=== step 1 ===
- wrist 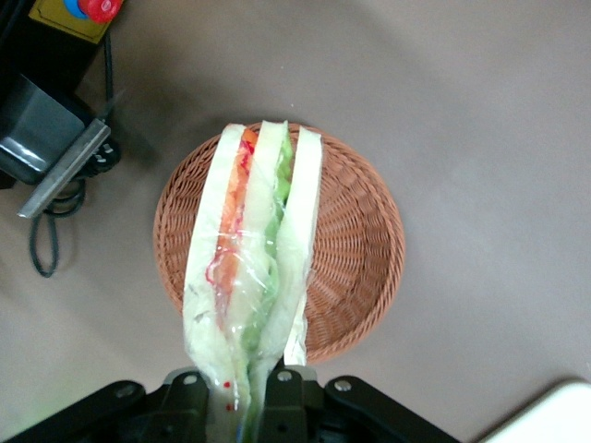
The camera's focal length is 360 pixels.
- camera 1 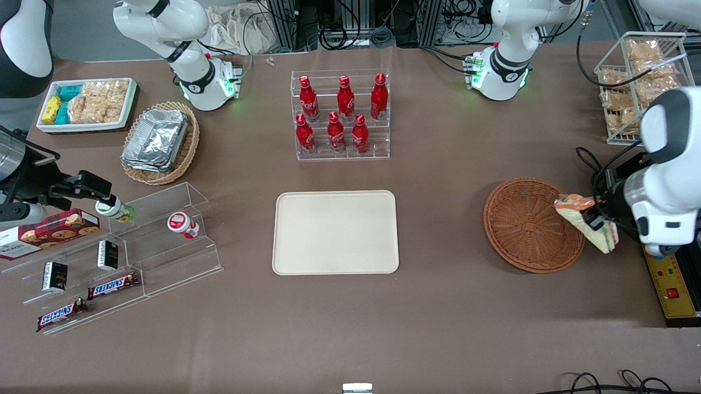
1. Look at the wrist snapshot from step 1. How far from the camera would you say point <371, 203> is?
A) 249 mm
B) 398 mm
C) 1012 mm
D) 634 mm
B) 398 mm
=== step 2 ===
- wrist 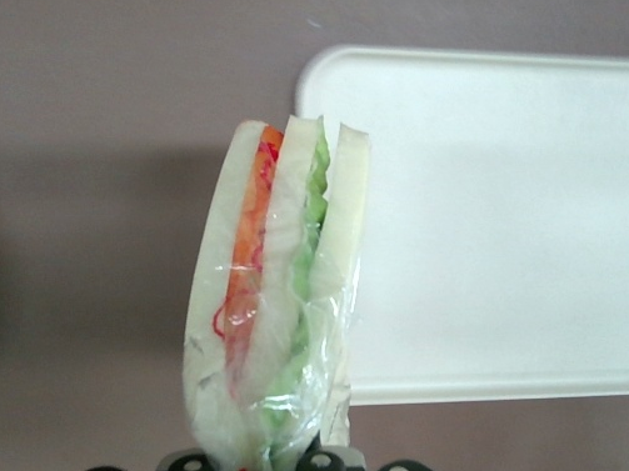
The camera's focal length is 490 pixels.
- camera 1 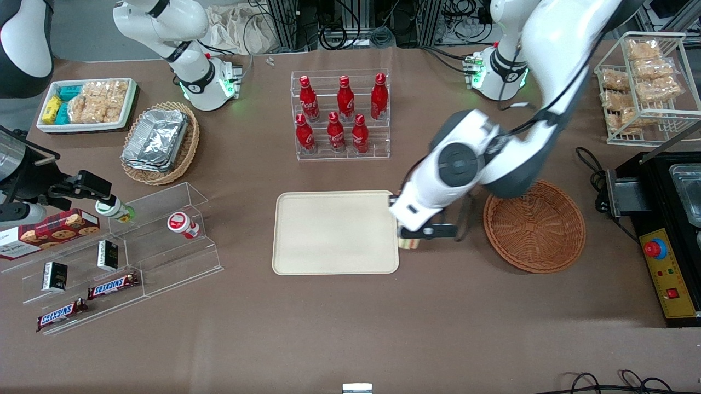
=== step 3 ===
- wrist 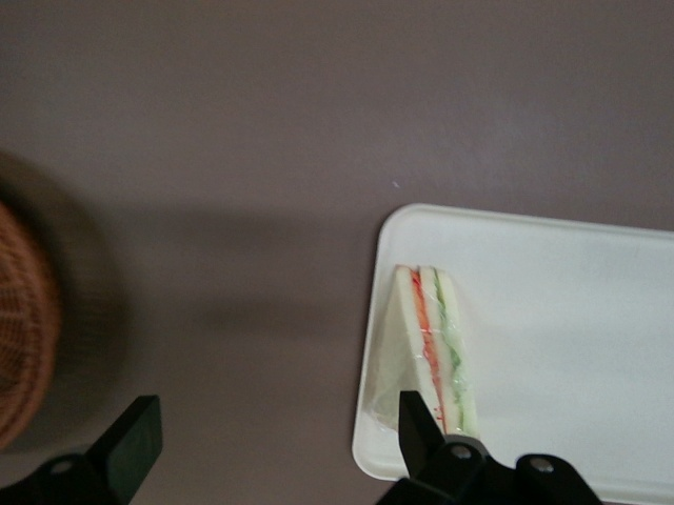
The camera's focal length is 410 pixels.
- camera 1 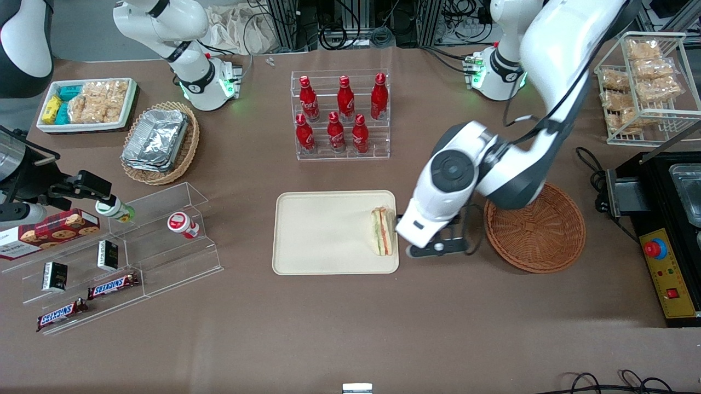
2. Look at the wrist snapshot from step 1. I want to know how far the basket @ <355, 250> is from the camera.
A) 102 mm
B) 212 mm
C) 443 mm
C) 443 mm
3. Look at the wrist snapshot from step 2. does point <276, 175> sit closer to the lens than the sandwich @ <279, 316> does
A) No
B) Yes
A) No
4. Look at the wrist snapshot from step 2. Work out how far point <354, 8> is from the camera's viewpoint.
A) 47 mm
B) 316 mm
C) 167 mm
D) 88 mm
B) 316 mm
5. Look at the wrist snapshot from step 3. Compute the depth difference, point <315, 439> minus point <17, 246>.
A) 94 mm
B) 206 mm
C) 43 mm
A) 94 mm
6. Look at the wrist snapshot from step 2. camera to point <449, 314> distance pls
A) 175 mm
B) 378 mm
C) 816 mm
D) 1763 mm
B) 378 mm
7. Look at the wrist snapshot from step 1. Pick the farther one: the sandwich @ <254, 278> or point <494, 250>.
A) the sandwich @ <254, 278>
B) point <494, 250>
B) point <494, 250>
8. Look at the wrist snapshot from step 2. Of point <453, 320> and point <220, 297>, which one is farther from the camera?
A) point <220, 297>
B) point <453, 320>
B) point <453, 320>
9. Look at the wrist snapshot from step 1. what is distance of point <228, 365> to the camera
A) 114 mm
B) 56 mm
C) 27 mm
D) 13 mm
A) 114 mm
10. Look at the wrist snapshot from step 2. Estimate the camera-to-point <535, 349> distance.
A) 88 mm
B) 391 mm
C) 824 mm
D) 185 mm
B) 391 mm
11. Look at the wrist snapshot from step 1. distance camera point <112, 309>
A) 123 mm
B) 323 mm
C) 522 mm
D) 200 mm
C) 522 mm
